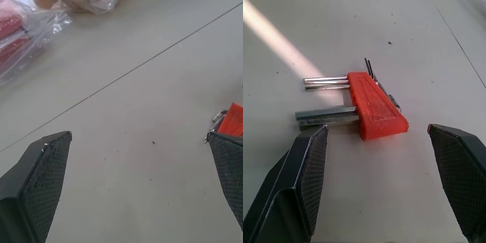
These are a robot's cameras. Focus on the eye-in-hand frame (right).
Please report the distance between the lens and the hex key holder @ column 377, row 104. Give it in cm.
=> Approximately 12.3 centimeters.
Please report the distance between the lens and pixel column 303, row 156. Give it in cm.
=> Approximately 6.6 centimeters.
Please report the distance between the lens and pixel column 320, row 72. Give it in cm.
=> Approximately 13.5 centimeters.
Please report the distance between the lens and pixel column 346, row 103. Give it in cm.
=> Approximately 12.7 centimeters.
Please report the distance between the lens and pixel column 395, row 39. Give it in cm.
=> Approximately 18.8 centimeters.
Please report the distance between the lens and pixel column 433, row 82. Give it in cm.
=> Approximately 17.3 centimeters.
